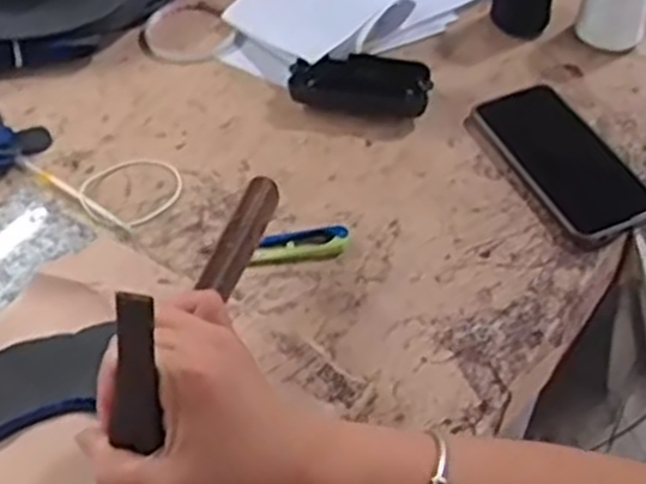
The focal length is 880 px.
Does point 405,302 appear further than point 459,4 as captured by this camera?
No

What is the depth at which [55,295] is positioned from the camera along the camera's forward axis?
21.84 inches

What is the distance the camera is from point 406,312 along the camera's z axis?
1.891ft

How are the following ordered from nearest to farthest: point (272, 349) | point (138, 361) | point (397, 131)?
point (138, 361), point (272, 349), point (397, 131)

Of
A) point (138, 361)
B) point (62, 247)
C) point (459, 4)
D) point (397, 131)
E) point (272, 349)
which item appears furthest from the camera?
point (459, 4)

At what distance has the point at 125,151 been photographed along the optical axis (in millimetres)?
673

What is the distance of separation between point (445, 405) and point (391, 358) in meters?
0.046

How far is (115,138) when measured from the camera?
0.680 m

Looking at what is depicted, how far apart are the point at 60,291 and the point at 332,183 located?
0.693 feet

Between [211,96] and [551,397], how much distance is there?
414 mm

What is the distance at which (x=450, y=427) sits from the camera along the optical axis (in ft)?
1.714

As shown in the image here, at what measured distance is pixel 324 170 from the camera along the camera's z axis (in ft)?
2.173

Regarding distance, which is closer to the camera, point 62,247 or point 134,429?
point 134,429

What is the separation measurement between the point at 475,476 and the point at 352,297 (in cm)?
18.1

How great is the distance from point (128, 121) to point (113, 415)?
0.333m

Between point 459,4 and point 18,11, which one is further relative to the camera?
point 459,4

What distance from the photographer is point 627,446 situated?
764mm

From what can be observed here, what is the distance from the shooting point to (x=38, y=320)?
21.37 inches

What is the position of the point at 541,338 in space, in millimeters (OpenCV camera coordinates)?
(140, 62, 564)

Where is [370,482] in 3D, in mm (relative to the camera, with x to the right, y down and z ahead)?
(23, 115, 425)

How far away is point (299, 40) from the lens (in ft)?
2.366

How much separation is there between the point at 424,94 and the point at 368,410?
0.904 ft

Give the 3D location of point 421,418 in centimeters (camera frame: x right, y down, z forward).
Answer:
(5.9, 10.5, 52.5)
